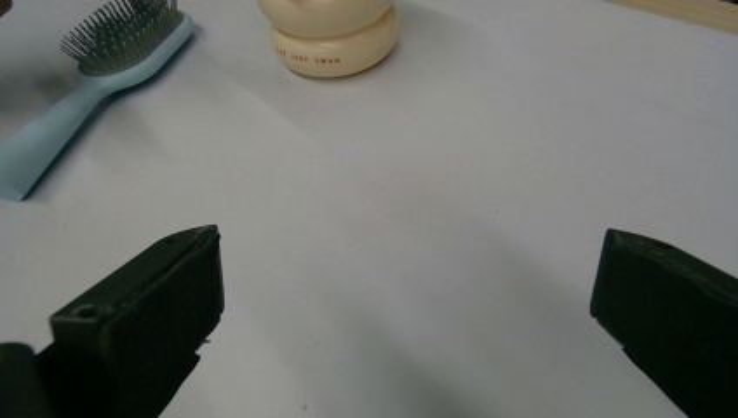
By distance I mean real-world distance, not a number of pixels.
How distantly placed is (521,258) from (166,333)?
0.537 ft

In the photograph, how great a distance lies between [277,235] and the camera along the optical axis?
211mm

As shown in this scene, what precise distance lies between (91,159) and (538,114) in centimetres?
31.0

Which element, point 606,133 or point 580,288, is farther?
point 606,133

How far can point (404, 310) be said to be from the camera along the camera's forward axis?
0.18 meters

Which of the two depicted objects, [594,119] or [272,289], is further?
[594,119]

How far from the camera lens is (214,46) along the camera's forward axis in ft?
1.12

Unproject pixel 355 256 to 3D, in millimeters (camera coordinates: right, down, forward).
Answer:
(-6, 25, 197)

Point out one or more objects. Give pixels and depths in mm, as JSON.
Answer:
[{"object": "hairbrush", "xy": [96, 70], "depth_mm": 298}]

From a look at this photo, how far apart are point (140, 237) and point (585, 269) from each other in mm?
242

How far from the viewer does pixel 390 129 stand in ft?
0.82

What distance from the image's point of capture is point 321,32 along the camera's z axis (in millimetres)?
254

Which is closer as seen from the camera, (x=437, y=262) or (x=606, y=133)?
(x=437, y=262)

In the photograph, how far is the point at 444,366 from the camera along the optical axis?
0.526 ft

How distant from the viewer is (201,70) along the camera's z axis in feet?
1.05

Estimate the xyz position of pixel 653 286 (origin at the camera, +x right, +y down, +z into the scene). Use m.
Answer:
(0.056, 0.015, 0.073)

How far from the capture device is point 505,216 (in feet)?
0.66

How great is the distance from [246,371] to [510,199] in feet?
0.52
